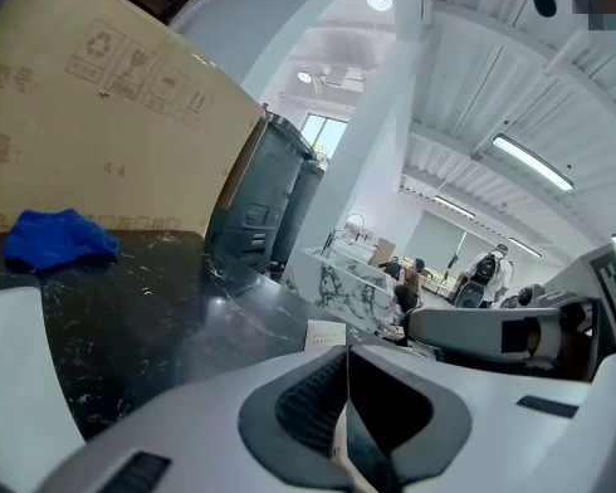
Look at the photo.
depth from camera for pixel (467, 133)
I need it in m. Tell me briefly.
Approximately 1.799 metres.
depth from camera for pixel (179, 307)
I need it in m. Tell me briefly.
Approximately 0.181 metres.
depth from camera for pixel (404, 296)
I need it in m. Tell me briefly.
Approximately 1.637 metres.
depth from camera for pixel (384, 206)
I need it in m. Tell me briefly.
Approximately 4.417 metres.
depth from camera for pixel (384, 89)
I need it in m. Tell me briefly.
Approximately 1.064 metres.
